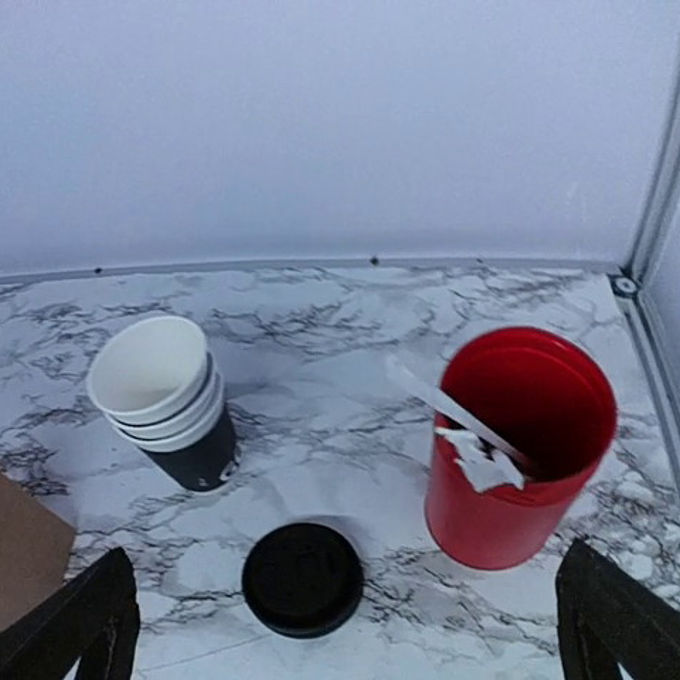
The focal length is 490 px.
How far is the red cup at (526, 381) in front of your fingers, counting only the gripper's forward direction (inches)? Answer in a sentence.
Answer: Counting only the direction the gripper points, the red cup at (526, 381) is ahead of the jaw tips by 7.9 inches.
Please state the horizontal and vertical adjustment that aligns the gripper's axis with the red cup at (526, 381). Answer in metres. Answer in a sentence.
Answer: In the end effector's frame, pointing the fingers straight at the red cup at (526, 381) calls for a shift of 0.122 metres right and 0.075 metres down.
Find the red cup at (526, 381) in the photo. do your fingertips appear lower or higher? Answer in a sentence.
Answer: In the photo, the fingertips appear lower than the red cup at (526, 381).
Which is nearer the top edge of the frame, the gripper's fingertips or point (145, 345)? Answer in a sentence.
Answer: Point (145, 345) is closer to the top edge than the gripper's fingertips.
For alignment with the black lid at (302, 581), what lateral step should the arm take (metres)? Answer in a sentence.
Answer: The left/right displacement of the black lid at (302, 581) relative to the tool tip is 0.028 metres left.
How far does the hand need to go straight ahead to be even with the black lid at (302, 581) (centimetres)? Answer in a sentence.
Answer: The approach depth from the fingertips to the black lid at (302, 581) is about 14.3 centimetres.
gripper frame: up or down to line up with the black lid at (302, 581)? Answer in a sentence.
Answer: For pointing at the black lid at (302, 581), the required vertical shift in gripper coordinates is down.
